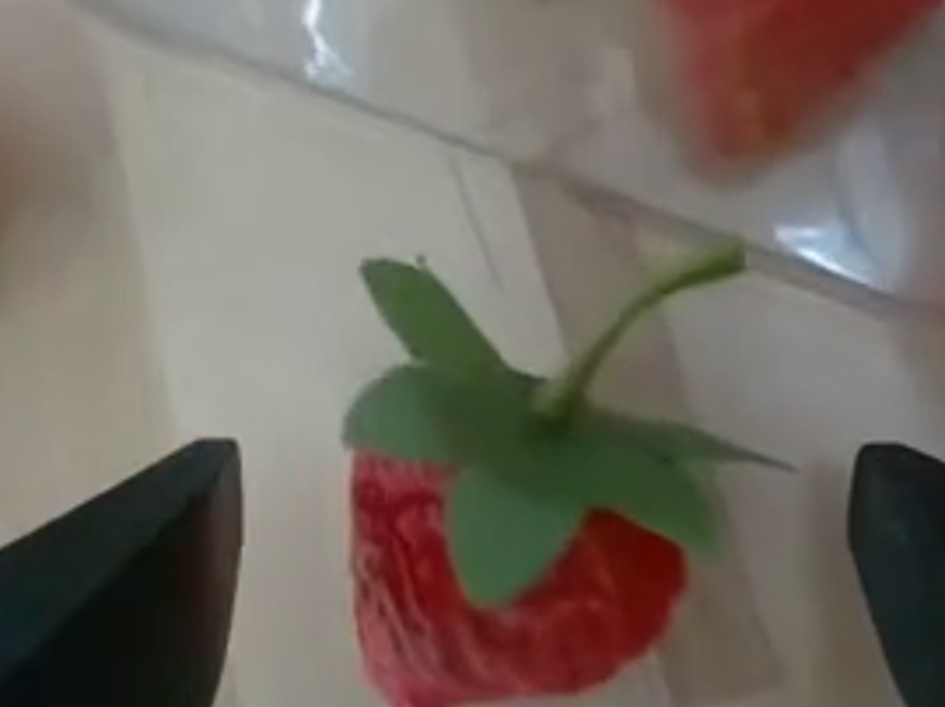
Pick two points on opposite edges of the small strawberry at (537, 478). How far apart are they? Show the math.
Real size ≈ 2.9 cm
Edge pixels: (351, 489), (690, 469)
Apparent size = sqrt((690 - 351)^2 + (489 - 469)^2) = 340 px
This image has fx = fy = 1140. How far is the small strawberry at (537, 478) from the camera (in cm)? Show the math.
Depth = focal length * real size / apparent size = 1140 * 2.9 / 340 = 9.7 cm
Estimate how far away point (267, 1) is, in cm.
13.7
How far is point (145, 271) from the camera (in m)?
0.13
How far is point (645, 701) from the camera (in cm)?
11.6
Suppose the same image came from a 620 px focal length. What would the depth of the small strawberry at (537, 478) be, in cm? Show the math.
Depth = focal length * real size / apparent size = 620 * 2.9 / 340 = 5.3 cm
